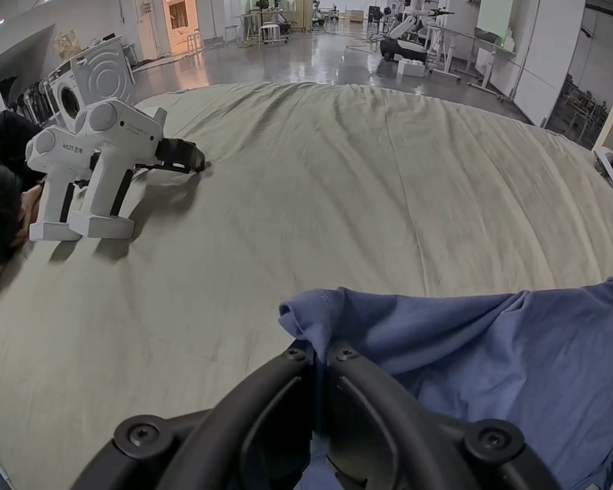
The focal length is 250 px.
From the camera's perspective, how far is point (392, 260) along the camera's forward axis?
0.25m

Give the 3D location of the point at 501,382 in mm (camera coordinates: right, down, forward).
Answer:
(153, 113, 134)

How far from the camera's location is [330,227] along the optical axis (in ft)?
0.93

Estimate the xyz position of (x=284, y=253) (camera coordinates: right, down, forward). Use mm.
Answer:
(-24, 10, 264)

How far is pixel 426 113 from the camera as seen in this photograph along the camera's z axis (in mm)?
502

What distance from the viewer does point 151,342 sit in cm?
20.5

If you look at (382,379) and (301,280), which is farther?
(301,280)

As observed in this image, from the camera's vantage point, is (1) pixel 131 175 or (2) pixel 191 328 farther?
(1) pixel 131 175

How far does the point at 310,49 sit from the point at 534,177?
4481mm

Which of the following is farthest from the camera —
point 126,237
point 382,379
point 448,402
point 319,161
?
point 319,161

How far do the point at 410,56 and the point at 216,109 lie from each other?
343.5cm

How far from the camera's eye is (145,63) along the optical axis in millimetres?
4260

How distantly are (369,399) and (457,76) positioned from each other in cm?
392.0

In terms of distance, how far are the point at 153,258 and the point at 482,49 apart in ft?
15.95

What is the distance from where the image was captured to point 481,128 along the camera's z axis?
1.554ft

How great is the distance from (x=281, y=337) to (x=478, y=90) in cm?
382.3

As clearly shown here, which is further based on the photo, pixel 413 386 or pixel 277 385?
pixel 413 386

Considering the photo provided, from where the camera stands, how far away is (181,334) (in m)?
0.21

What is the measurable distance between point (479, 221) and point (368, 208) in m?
0.16

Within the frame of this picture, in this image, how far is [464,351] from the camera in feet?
0.53

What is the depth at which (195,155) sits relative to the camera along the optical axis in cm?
34.9

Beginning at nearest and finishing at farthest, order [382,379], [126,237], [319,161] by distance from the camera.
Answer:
[382,379] → [126,237] → [319,161]

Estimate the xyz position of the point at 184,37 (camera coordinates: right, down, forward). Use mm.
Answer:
(-3193, -5157, 4223)
